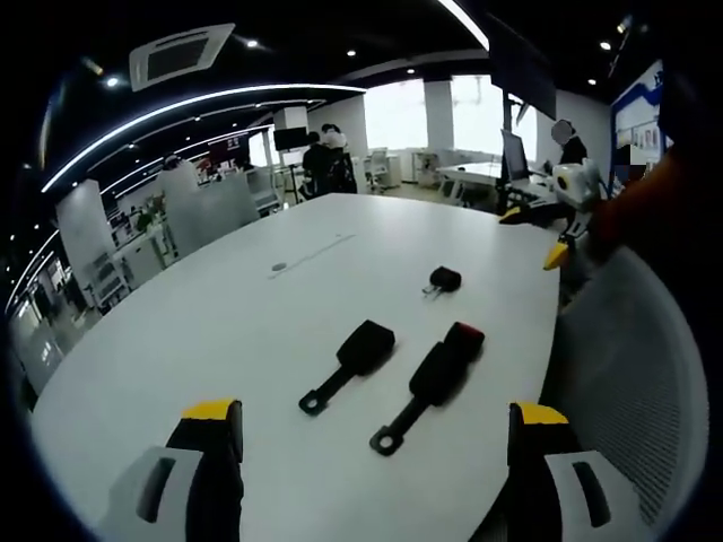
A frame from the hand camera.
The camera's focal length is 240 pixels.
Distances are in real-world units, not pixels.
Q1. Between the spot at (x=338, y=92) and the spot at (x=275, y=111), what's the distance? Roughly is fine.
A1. about 1.8 meters

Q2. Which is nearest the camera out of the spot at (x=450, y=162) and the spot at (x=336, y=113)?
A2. the spot at (x=450, y=162)

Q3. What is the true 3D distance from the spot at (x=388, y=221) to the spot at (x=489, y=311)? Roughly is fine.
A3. about 0.5 meters

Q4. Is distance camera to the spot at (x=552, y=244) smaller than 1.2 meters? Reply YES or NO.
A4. YES

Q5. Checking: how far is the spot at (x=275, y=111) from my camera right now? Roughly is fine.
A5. about 4.7 meters

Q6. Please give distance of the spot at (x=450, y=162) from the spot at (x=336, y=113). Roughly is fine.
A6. about 4.2 meters

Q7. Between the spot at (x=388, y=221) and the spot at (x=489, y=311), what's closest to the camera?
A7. the spot at (x=489, y=311)

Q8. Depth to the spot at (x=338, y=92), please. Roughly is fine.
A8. about 4.4 meters

